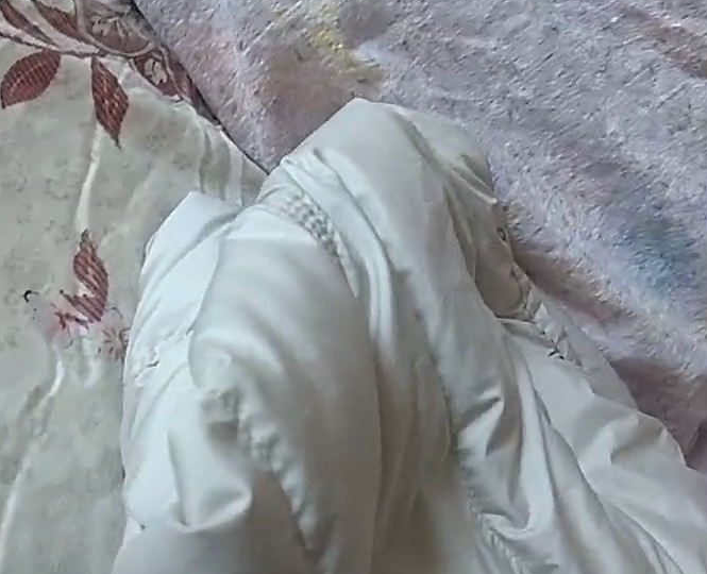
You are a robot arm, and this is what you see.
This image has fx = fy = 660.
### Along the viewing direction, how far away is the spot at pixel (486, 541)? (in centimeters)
roughly 13.2 cm

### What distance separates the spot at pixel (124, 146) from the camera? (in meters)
roughly 0.217 m

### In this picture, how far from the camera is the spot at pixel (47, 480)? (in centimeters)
roughly 13.1 cm

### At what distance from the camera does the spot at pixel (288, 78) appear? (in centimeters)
roughly 25.9 cm

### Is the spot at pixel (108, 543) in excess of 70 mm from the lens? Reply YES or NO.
YES

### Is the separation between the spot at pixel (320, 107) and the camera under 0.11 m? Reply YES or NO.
NO

